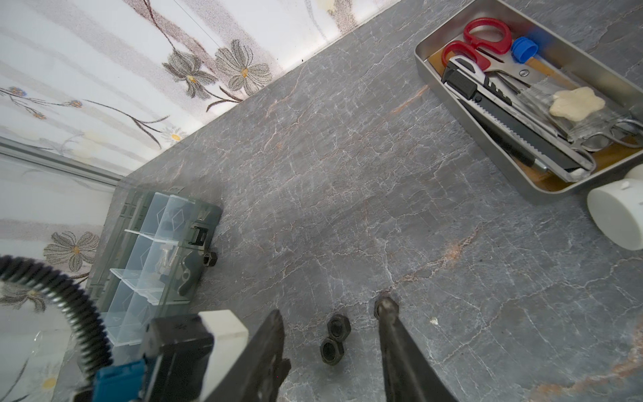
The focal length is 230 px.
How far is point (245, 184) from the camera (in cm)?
38.5
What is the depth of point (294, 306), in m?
0.27
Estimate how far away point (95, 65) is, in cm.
42.7
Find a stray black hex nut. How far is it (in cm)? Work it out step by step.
Location: (331, 348)
Endpoints: (319, 348), (342, 356)
Apparent size = sqrt((342 - 319)^2 + (356 - 348)^2) = 24 px
Physical size ≈ 2.4 cm
Distance = focal length * physical size / apparent size = 230 * 2.4 / 24 = 23.0 cm
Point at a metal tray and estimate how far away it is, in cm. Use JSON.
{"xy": [559, 52], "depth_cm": 19.8}
